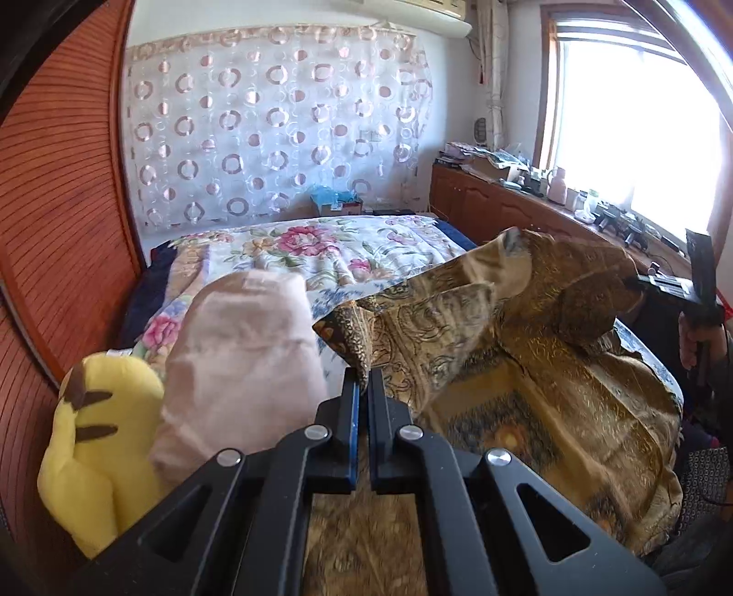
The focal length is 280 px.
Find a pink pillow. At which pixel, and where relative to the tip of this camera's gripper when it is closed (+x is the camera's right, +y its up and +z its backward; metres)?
[243,358], offset (-0.113, -0.016, -0.113)

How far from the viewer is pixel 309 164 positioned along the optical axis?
1755 mm

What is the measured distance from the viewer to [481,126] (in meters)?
1.836

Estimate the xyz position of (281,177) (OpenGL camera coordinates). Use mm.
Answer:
(-566, 867, -1733)

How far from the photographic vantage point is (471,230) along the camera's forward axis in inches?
73.34

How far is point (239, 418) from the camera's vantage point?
0.644 ft

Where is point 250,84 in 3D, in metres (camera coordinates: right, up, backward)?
(-0.721, 1.391, -1.267)

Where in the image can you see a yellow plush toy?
(101, 436)

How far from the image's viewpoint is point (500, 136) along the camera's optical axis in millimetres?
1673

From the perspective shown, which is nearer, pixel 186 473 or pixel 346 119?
pixel 186 473

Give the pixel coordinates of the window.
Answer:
(642,124)

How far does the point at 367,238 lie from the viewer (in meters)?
1.210

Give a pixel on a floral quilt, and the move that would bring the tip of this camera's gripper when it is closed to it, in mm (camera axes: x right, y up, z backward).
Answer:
(321, 248), offset (-168, 255, -954)

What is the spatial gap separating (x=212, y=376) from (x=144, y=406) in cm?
24.6

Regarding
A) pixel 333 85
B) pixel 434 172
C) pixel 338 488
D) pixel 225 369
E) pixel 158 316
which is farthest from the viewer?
pixel 434 172

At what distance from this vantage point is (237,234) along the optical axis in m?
1.158

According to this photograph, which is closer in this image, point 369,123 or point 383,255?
point 383,255

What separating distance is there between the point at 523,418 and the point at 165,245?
1.355 meters

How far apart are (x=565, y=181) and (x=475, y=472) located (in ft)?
6.048

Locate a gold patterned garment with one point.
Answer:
[541, 367]

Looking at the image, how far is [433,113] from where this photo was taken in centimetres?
177.7

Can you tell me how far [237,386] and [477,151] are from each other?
1.996 m
